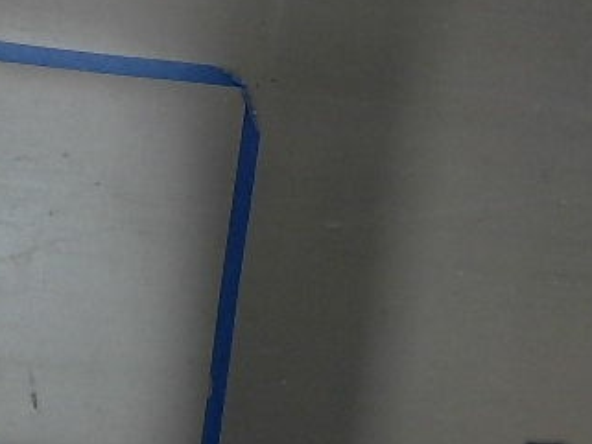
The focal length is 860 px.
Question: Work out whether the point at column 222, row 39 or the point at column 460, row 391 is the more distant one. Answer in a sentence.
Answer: The point at column 460, row 391 is deeper.

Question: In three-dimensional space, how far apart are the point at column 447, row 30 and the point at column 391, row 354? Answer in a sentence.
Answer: I get 0.182 meters.

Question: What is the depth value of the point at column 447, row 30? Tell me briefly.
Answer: Approximately 0.445 meters.

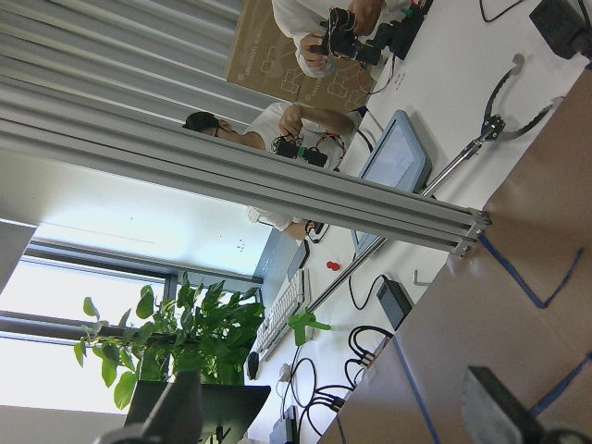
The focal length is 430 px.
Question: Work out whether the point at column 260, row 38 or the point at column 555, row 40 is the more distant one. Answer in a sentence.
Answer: The point at column 260, row 38 is deeper.

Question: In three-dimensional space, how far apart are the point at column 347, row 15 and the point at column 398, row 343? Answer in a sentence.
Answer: I get 0.824 meters.

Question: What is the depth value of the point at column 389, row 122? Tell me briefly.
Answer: Approximately 0.986 meters.

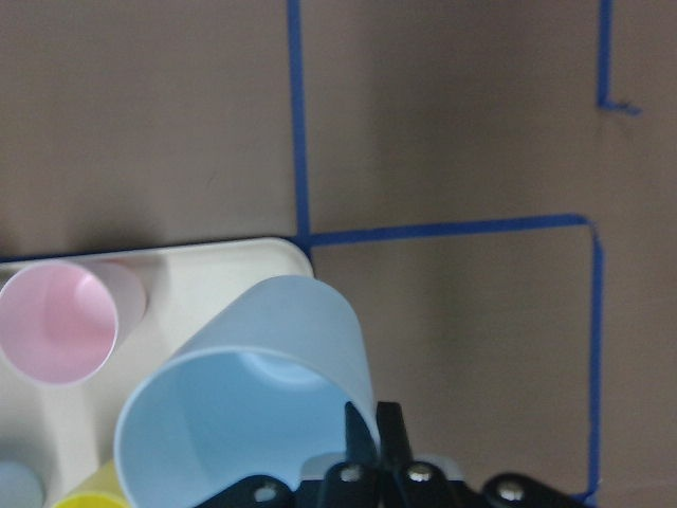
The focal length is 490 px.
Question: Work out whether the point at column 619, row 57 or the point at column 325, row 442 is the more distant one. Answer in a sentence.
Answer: The point at column 619, row 57 is deeper.

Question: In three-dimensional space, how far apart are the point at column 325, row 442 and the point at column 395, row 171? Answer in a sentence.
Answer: I get 0.233 meters.

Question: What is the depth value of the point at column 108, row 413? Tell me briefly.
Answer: Approximately 0.383 meters.

